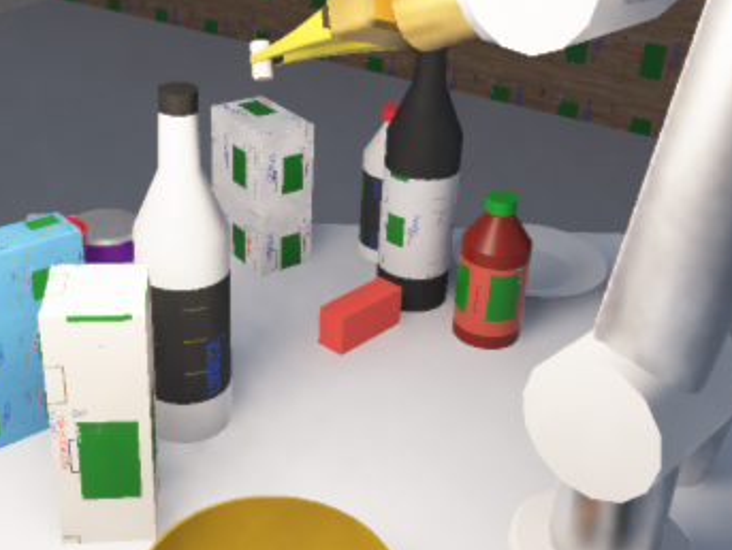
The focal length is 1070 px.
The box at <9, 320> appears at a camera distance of 83.5 cm.
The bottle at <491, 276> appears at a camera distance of 101.3 cm.
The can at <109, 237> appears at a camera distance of 113.8 cm.
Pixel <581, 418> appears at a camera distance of 67.8 cm.
